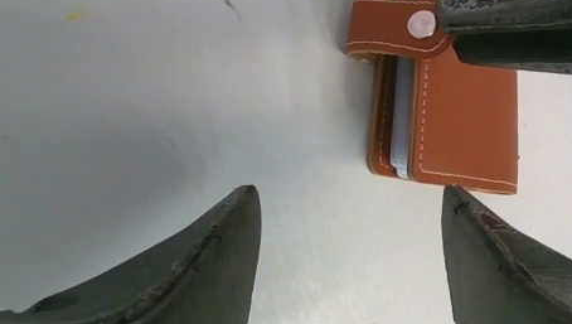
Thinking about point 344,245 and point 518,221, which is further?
point 518,221

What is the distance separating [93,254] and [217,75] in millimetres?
61

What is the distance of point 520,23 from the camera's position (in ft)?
0.448

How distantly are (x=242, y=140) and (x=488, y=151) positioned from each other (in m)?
0.094

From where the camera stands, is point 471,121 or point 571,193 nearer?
point 471,121

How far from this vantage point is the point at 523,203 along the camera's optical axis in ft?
0.791

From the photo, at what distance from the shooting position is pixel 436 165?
0.579 ft

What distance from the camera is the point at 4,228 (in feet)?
0.452

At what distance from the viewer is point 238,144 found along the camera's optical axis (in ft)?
0.556

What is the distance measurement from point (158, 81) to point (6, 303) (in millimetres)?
66

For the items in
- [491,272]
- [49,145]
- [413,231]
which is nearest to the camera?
[491,272]

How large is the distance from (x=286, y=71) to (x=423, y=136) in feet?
0.165

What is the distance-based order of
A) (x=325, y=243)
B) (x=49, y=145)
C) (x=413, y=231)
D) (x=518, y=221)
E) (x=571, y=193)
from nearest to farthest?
(x=49, y=145) < (x=325, y=243) < (x=413, y=231) < (x=518, y=221) < (x=571, y=193)

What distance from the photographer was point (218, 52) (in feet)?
0.551

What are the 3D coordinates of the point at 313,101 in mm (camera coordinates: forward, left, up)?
(184, -10, 21)

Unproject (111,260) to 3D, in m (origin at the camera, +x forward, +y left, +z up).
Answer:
(0.149, 0.045, -0.025)

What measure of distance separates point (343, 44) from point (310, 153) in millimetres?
42

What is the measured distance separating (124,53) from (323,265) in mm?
91

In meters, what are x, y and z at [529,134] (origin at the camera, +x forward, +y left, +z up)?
(0.247, -0.117, 0.013)

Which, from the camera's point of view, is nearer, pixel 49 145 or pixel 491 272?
pixel 491 272

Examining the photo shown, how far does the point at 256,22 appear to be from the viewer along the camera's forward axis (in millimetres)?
175

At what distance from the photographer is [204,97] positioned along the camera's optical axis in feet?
0.540

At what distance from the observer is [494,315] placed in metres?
0.089
